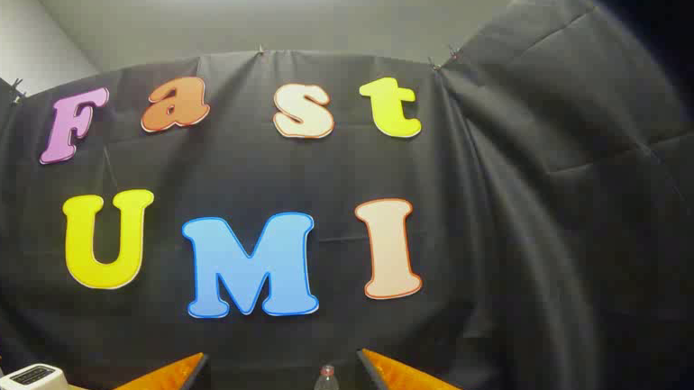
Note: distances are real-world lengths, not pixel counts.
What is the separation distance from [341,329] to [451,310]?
1.100 feet

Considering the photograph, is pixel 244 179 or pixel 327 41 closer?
pixel 244 179

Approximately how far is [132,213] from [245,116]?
0.452 m

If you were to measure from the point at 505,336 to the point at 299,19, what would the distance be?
2173 millimetres

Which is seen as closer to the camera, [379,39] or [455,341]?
[455,341]

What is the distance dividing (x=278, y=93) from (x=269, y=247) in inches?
20.44

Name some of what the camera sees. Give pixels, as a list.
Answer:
- white toaster-like appliance (34, 385)

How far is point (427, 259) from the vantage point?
0.773 m

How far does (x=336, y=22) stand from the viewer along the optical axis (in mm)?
1666

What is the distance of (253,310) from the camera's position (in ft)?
2.096

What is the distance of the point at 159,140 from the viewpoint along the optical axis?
0.701m

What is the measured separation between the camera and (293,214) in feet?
2.370

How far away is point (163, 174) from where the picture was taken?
2.222 feet

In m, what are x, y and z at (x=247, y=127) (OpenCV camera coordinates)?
(-0.269, -0.225, 0.765)

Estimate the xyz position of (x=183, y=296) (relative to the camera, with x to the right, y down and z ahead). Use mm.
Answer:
(-410, 290, 605)

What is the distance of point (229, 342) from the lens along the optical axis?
60.0cm

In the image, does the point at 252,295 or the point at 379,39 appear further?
the point at 379,39

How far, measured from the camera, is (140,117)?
2.315ft
